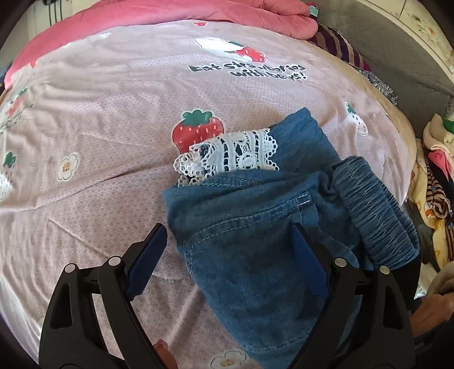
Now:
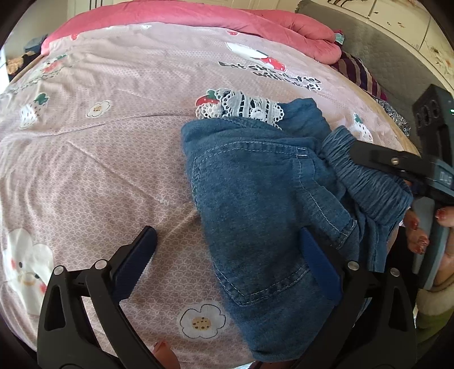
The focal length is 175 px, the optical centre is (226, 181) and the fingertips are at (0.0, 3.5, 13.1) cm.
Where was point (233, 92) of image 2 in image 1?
[213, 147]
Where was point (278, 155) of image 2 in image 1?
[275, 218]
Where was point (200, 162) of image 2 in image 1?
[190, 248]
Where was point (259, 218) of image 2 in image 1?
[256, 296]
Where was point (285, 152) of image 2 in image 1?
[283, 210]
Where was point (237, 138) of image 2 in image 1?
[225, 215]
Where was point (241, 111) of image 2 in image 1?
[226, 164]
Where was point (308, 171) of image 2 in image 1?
[311, 221]
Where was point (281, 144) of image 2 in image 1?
[277, 207]
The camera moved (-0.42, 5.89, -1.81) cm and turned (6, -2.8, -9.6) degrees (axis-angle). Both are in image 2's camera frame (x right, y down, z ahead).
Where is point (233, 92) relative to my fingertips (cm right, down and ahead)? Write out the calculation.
Match in image 1: (213, 147)
Lens distortion: too large to triangulate
Depth ~ 13.2 cm
Right of the camera ~ 0.6 cm
Down from the camera ~ -7.3 cm
From the fingertips = (right, down, depth) - fingertips = (0.6, -7.3, 13.2) - (0.0, 3.5, 13.1) = (0.6, -10.8, 0.1) cm
Would the fingertips close on that exact spot? no
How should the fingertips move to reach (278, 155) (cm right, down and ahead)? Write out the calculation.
Match in image 1: (275, 218)
Lens distortion: small
Without the rotation = (275, 218) rotated by (-6, 2.8, 9.6) degrees = (277, 247)
Disparity in y = 247 - 155 = 92 px
Pixels from centre = 247 - 181 = 66 px
Depth = (focal length * move down - pixels from centre * move ahead) / disparity = (175 * 5.89 - 66 * (-1.81)) / 92 = (1030.75 - (-119.46)) / 92 = 1150.21 / 92 = 12.5 cm
Right of the camera ~ 3.9 cm
Down from the camera ~ -1.9 cm
From the fingertips = (right, down, depth) - fingertips = (3.9, -1.9, 12.5) - (0.0, 3.5, 13.1) = (3.9, -5.4, -0.6) cm
Would the fingertips close on that exact spot? no
